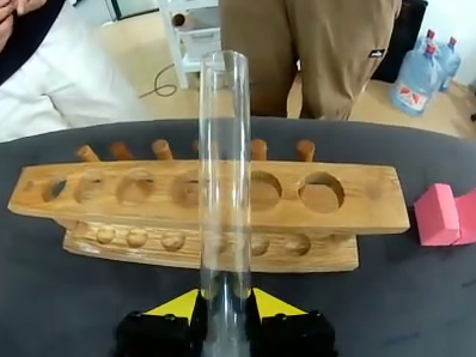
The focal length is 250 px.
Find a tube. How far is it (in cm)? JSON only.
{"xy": [223, 121], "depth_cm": 9.8}
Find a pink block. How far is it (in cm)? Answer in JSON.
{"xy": [435, 207], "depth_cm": 15.6}
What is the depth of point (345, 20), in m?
0.336
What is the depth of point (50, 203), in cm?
12.0
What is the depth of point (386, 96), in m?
1.299
